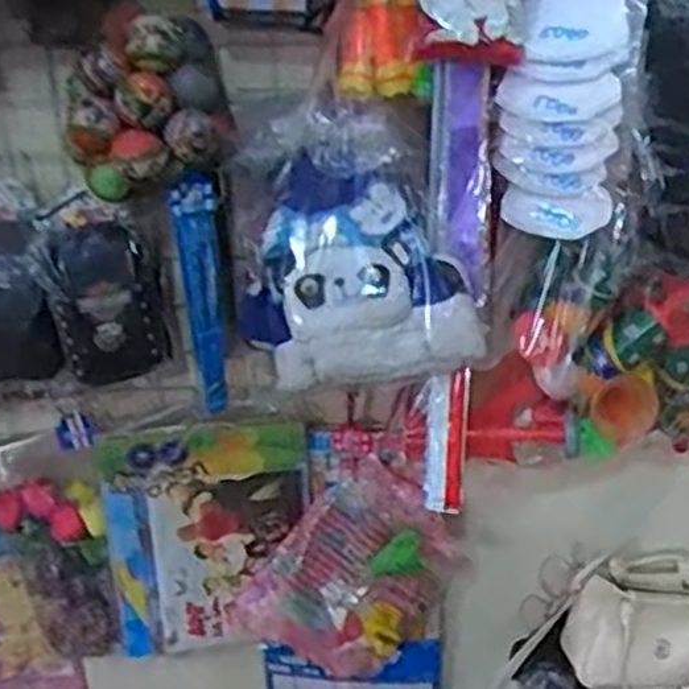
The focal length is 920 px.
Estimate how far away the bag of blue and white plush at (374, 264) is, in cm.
91.7
